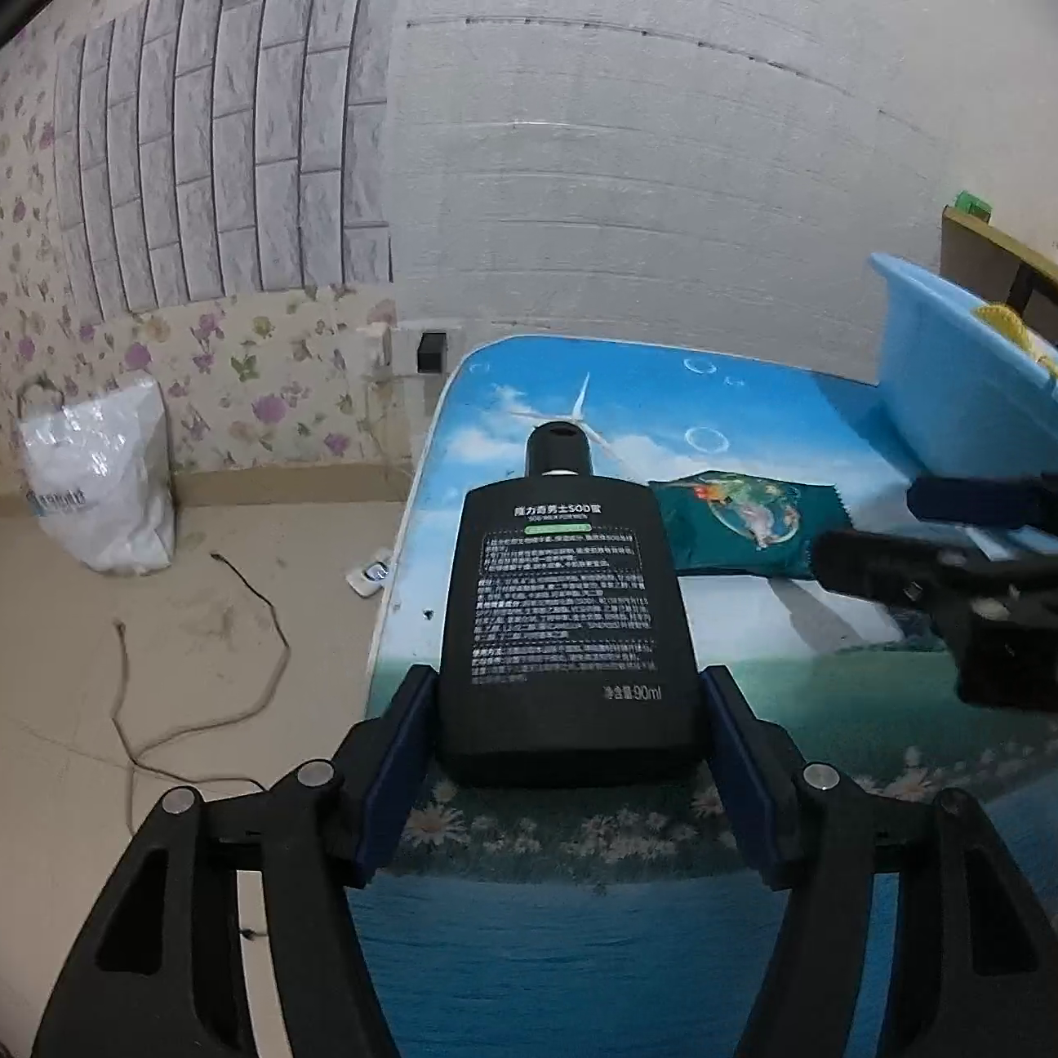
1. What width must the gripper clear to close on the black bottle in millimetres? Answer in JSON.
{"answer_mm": 58}
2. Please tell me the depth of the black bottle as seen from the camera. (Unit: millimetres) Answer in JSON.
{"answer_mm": 104}
